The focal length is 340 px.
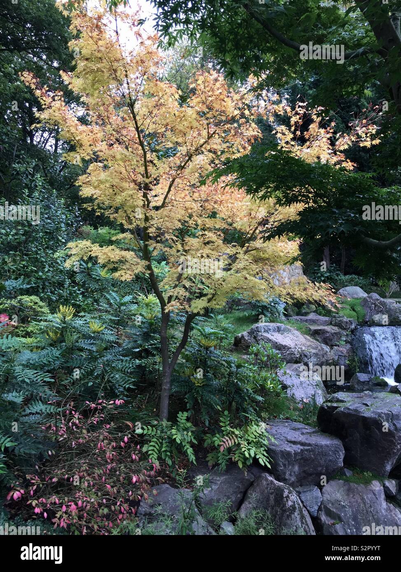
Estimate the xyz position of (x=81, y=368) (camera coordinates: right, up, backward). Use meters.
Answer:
(-1.61, -1.11, -4.66)

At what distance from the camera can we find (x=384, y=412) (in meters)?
5.14

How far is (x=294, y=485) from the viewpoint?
4.60 metres

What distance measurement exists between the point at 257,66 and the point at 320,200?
5.43ft

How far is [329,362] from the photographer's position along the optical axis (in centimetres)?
923

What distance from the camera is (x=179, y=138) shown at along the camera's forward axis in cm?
425

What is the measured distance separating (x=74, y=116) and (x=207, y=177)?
2.34 m

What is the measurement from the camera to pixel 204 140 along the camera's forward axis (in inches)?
171

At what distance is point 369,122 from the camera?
22.0ft

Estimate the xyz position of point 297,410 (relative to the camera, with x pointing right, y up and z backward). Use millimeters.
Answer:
(1817, -2341, -6457)

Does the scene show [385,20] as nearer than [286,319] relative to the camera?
Yes

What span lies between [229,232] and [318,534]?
4282 mm

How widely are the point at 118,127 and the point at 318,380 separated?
6.25 m

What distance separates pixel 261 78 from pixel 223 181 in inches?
51.2

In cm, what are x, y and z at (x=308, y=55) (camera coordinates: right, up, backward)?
(109, 230, -345)

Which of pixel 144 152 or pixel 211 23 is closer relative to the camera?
pixel 211 23

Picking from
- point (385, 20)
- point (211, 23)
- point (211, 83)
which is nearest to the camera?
point (385, 20)

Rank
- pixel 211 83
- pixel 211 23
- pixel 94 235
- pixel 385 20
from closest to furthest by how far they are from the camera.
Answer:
1. pixel 385 20
2. pixel 211 23
3. pixel 211 83
4. pixel 94 235

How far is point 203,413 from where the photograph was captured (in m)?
4.69

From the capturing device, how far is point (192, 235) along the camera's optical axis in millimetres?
6125

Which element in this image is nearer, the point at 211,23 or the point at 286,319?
the point at 211,23

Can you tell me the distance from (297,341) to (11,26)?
42.2ft

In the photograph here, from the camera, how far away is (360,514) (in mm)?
4512
